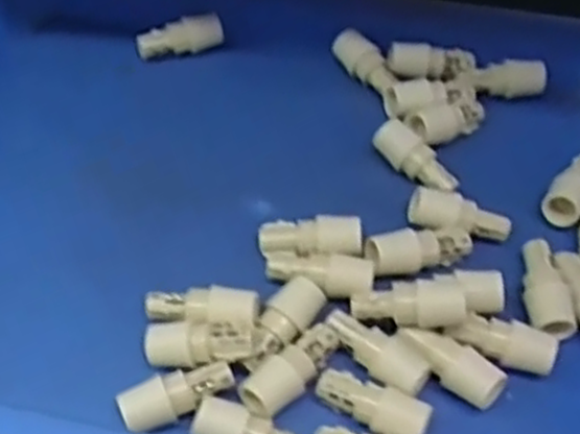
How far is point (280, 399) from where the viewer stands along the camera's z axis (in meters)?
0.376

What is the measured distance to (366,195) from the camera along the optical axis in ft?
1.562

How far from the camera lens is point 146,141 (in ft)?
1.658

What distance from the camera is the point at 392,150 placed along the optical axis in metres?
0.474

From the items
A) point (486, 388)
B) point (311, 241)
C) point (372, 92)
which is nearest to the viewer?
point (486, 388)

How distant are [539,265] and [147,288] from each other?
0.688 ft

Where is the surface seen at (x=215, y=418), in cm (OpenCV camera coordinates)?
(-3.4, 9.2, 36.5)

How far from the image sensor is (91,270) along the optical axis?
454mm

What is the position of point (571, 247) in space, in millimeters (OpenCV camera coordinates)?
(153, 17, 457)

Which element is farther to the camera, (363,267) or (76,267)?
(76,267)

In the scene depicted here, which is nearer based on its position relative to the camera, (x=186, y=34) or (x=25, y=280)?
(x=25, y=280)

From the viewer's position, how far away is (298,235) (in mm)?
429

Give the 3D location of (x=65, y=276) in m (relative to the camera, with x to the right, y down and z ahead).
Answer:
(-0.126, 0.034, 0.450)

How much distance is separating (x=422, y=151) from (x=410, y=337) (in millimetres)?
116

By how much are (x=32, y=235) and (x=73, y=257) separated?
27mm

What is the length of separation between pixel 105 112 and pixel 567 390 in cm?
31.2

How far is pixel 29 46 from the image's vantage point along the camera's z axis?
50.7cm

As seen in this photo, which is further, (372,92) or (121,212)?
(372,92)

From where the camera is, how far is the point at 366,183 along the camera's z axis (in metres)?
0.483

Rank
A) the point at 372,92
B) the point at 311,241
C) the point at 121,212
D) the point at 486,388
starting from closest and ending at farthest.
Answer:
the point at 486,388
the point at 311,241
the point at 121,212
the point at 372,92

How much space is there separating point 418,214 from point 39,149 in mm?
223

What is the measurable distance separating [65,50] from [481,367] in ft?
1.050

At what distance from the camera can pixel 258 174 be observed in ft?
1.640
